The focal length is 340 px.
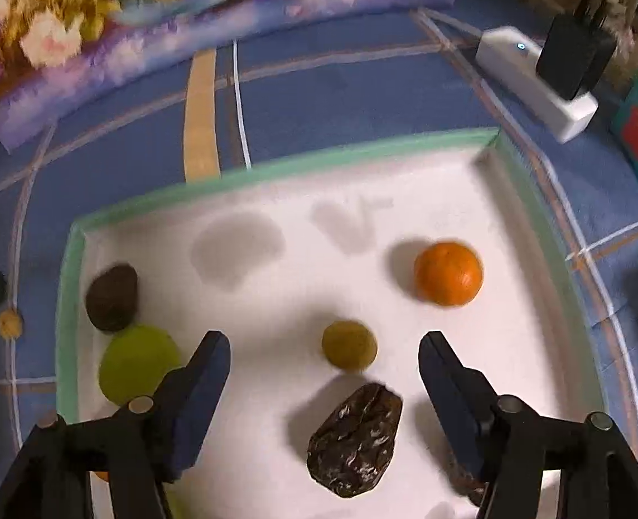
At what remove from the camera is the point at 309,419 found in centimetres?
16.0

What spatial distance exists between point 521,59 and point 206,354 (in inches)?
11.76

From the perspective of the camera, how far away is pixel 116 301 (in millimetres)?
168

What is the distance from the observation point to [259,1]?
258 mm

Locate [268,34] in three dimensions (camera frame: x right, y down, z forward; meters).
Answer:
(-0.051, -0.225, 0.288)

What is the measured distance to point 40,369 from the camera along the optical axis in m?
0.184

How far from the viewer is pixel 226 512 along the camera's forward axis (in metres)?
0.143

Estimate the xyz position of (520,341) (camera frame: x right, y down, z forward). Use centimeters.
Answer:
(11.0, 4.6, 16.0)

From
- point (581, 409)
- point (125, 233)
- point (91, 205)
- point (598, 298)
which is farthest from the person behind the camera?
point (91, 205)

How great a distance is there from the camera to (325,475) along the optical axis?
12.4cm

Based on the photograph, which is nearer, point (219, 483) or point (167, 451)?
point (167, 451)

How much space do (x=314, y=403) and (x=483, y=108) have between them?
0.781 feet

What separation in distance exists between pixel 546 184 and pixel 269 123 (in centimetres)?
20.0

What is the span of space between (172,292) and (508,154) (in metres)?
0.220

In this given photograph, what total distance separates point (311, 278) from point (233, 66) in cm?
21.5

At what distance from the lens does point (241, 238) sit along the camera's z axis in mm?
201

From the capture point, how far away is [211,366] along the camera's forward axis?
93 mm

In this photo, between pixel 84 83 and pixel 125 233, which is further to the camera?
pixel 84 83

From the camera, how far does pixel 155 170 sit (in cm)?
22.6

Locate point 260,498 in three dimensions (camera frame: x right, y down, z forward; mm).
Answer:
(-31, 124, 145)

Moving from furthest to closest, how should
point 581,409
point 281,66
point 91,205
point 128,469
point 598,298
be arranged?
1. point 281,66
2. point 91,205
3. point 598,298
4. point 581,409
5. point 128,469

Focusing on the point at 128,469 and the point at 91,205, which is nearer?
the point at 128,469

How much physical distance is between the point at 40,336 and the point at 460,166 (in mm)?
329
